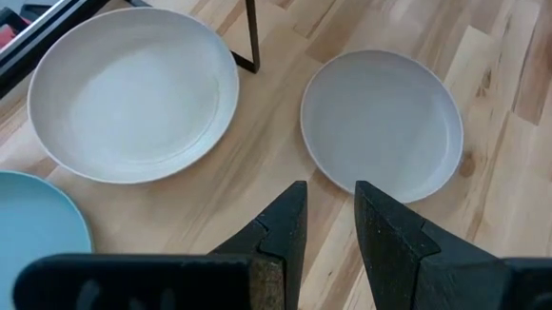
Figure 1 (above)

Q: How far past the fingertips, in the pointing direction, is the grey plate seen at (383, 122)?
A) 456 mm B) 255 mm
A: B
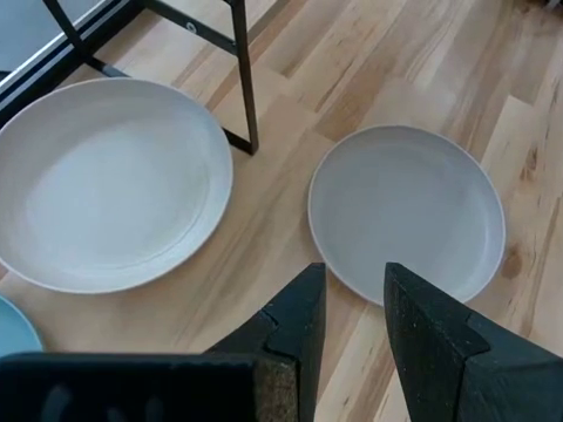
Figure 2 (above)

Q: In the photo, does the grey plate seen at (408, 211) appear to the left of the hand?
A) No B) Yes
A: A
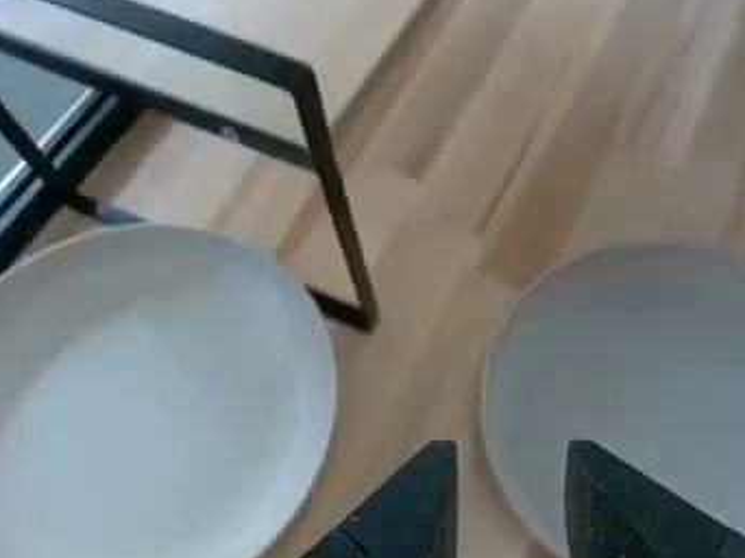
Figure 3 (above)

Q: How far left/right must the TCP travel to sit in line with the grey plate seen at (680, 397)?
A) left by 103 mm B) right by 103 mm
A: B
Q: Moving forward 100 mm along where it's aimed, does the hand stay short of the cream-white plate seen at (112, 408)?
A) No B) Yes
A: B
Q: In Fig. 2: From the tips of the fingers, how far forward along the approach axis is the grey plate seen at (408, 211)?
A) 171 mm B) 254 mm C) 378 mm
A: B
